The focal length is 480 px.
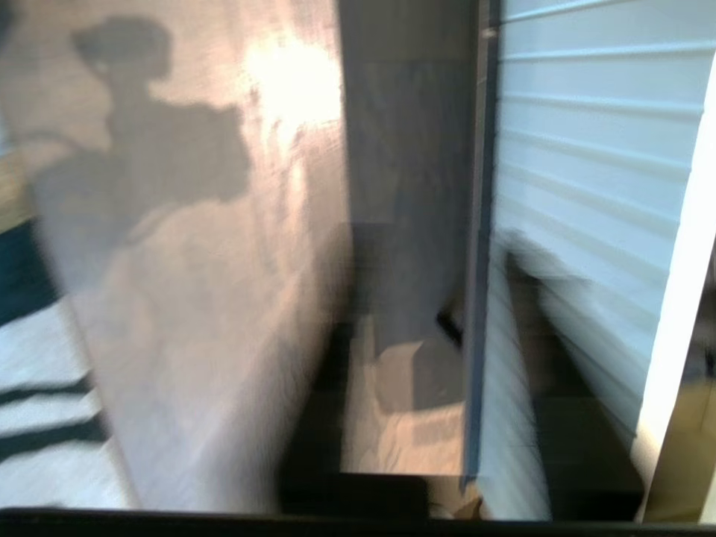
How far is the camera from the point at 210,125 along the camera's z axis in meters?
0.519

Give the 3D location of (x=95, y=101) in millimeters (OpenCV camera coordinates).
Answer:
(-258, -165, 489)

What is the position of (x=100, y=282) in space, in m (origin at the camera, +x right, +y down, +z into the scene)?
(-0.286, 0.015, 0.551)

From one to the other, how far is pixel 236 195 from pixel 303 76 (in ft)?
0.489

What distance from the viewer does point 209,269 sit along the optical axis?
574 millimetres

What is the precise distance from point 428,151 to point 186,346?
0.377 metres

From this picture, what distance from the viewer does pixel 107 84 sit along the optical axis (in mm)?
486

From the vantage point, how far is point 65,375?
57.9cm

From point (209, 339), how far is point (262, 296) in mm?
85

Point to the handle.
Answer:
(478, 223)

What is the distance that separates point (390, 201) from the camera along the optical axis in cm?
58.6

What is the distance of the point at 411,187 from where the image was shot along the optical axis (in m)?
0.584

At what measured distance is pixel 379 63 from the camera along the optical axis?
20.80 inches

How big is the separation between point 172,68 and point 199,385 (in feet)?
1.225

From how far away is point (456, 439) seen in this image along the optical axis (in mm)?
760
